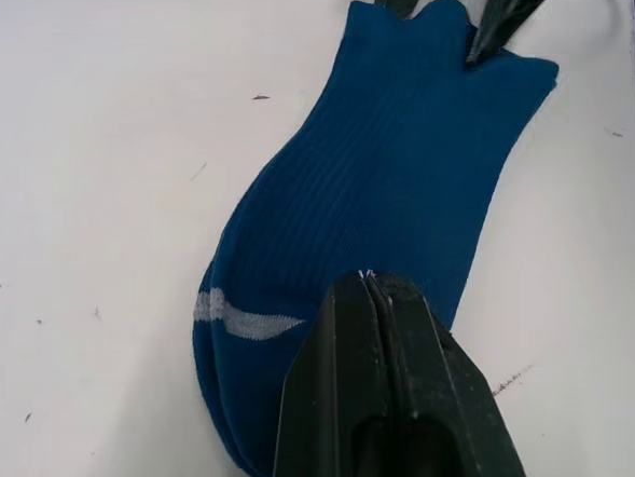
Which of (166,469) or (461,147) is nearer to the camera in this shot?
(166,469)

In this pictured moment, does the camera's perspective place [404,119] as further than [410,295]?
Yes

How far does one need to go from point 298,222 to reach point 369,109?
61 mm

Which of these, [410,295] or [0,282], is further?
[0,282]

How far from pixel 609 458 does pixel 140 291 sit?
0.474ft

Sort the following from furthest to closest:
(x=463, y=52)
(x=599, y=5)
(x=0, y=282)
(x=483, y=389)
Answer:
(x=599, y=5) > (x=463, y=52) > (x=0, y=282) > (x=483, y=389)

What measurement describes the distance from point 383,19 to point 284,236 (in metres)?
0.122

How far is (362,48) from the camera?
0.176 metres

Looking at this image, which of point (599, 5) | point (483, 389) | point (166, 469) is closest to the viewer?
point (483, 389)

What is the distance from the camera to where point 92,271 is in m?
0.144

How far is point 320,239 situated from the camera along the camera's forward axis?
0.117 metres

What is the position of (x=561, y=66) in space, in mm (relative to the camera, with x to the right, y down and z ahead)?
(119, -84, 204)

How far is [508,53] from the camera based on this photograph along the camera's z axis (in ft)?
0.604

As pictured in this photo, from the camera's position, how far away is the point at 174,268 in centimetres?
14.1

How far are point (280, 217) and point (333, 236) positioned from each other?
16 mm

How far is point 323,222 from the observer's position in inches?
4.73

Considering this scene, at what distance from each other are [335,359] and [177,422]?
73mm

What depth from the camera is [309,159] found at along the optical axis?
13.7 cm

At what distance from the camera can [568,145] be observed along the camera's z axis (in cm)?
17.4

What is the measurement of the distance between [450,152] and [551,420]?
0.089m

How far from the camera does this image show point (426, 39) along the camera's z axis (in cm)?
18.0

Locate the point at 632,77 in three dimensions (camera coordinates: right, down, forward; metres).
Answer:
(0.151, -0.077, 0.200)

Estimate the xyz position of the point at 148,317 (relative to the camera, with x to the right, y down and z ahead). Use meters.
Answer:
(-0.052, 0.024, 0.132)
